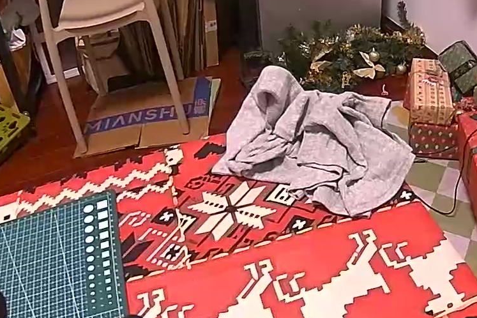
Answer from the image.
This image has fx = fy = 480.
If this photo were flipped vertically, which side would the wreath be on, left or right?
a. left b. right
b

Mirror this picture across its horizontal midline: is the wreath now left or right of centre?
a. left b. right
b

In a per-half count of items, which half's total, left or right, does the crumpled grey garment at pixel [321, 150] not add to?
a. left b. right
a

